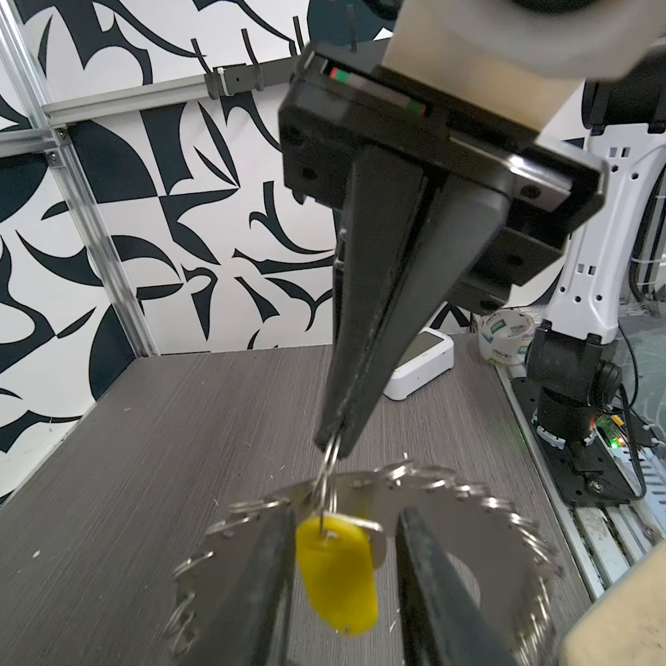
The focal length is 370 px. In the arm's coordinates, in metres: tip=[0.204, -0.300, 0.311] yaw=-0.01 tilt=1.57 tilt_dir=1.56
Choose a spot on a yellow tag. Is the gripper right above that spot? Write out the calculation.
Yellow tag: pixel (339, 571)
Where the gripper would land: (344, 551)
Offset right in the picture ≈ -0.002 m
Offset up in the picture ≈ 0.000 m
Picture right, in the arm's axes = (cos(yaw), sin(yaw)) = (cos(-0.01), sin(-0.01)) = (1.000, -0.010)
Picture up, in the arm's axes = (-sin(yaw), cos(yaw)) = (0.010, 1.000)
Move = offset right · picture right + offset up · picture up = -0.002 · (1.000, -0.010) + 0.000 · (0.010, 1.000) = (-0.002, 0.000) m
Goal = tip + move = (0.204, -0.300) + (-0.002, 0.000) = (0.202, -0.300) m
Length of the move = √((-0.002)² + 0.000²) = 0.002 m
Lined up (within 0.02 m)? 0.002 < 0.02, so yes
